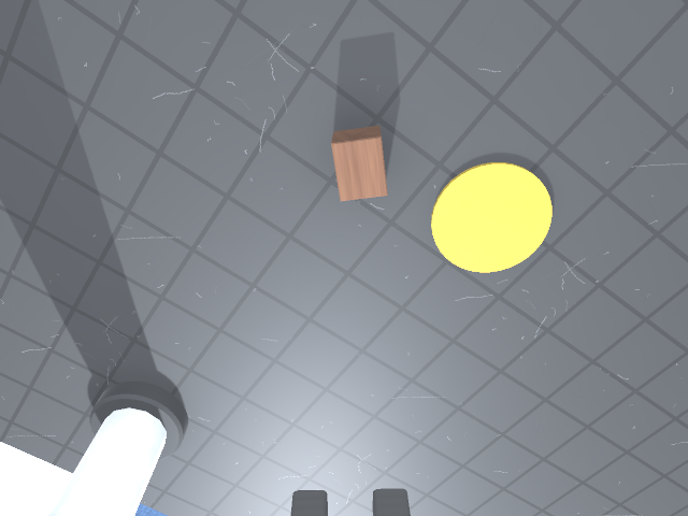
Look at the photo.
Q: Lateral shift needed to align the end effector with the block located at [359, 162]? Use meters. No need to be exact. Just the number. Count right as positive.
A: +0.01
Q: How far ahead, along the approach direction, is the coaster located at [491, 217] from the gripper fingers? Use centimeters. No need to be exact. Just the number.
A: 28
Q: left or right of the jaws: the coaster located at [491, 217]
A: right
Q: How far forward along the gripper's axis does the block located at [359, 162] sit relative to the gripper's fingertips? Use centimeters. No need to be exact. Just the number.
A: 25
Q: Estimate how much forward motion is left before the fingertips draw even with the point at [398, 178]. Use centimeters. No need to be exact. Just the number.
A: 28
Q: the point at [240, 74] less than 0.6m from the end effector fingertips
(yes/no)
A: Yes.
